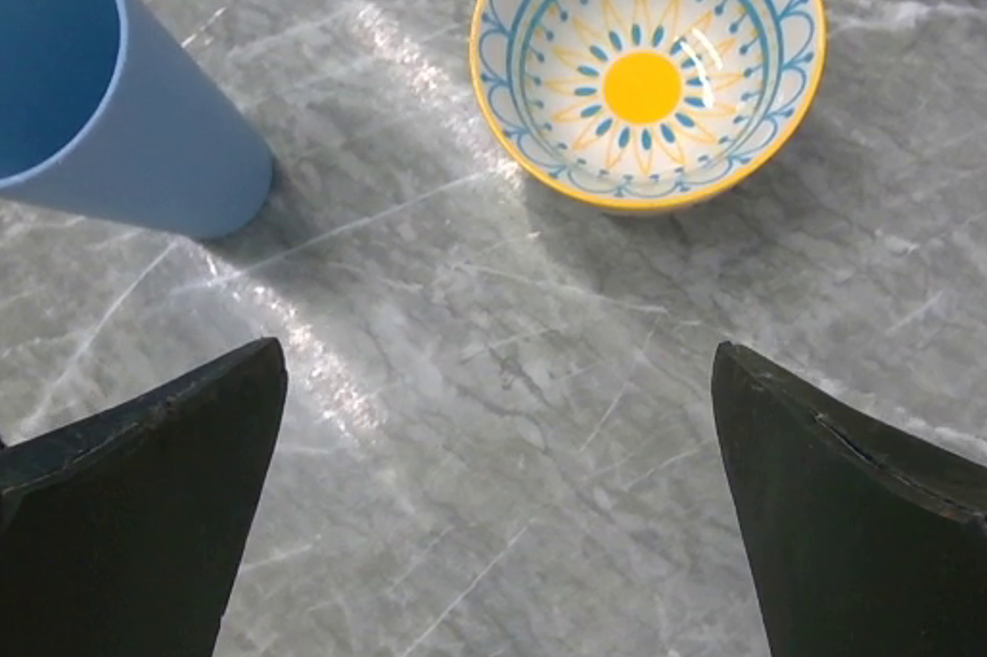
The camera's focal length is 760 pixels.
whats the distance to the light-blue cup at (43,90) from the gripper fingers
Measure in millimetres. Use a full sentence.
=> From the end effector fingertips to the light-blue cup at (43,90) it is 244 millimetres.
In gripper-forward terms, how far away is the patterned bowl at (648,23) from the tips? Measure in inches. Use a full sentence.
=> The axial distance from the jaws to the patterned bowl at (648,23) is 7.6 inches.
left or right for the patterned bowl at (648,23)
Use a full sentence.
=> Relative to my fingers, the patterned bowl at (648,23) is on my right.
